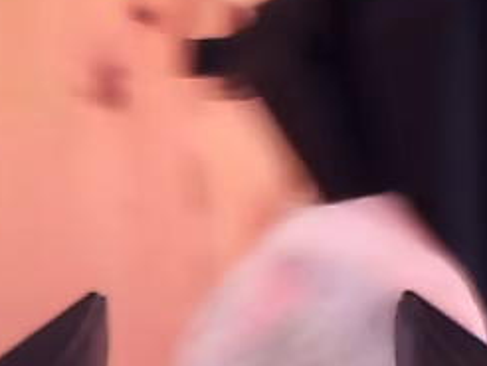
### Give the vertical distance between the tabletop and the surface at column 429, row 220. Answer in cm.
29.2 cm

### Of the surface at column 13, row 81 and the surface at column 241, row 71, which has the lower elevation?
The surface at column 13, row 81

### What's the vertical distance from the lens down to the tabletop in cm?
37.2 cm

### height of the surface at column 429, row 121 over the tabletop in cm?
30.1 cm

